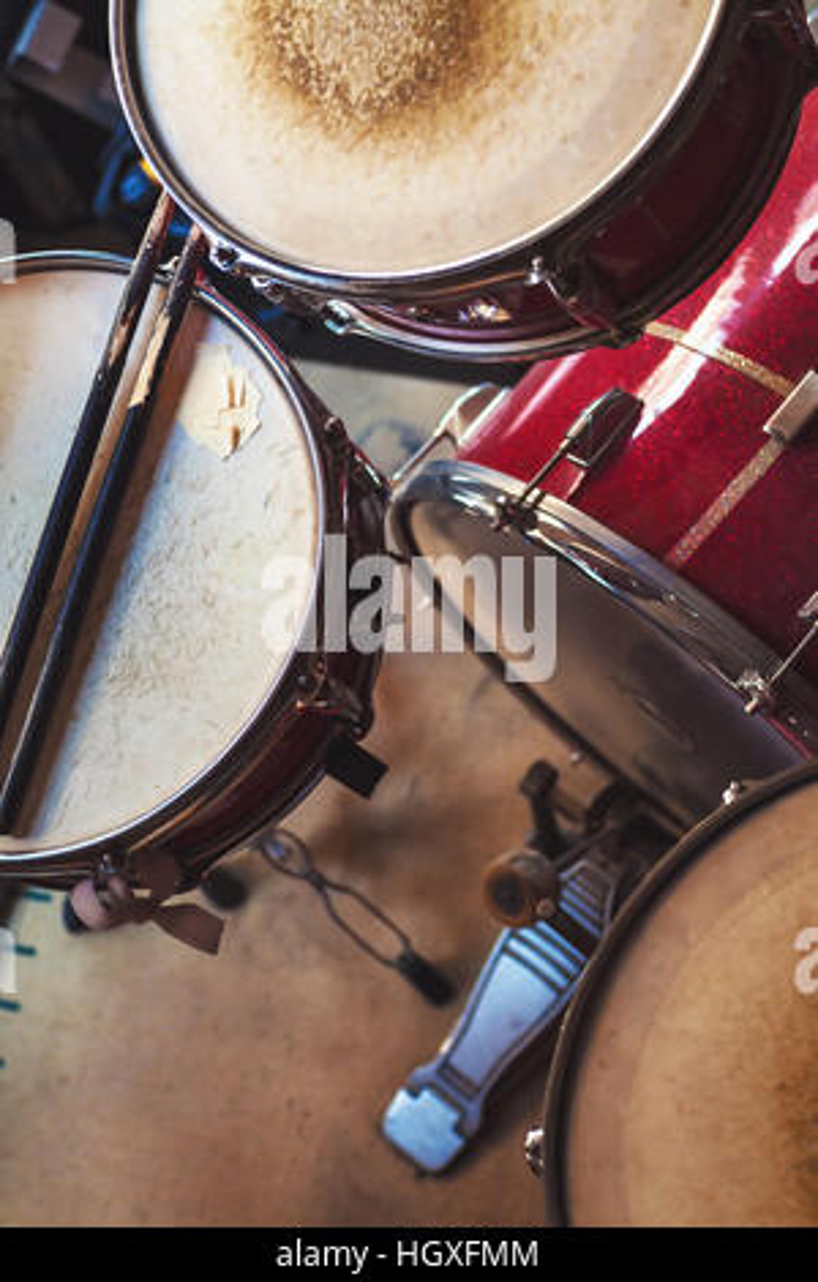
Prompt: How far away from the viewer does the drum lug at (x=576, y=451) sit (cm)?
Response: 104.7 centimeters

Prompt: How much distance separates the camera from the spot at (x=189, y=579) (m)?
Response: 1.014 meters

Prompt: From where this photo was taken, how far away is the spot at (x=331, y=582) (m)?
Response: 0.992 meters

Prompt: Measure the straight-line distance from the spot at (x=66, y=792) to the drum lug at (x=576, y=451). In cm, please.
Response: 36.3 centimeters

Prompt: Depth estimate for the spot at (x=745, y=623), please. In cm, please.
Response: 101.8 centimeters

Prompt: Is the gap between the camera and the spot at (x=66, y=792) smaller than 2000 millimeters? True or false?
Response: true

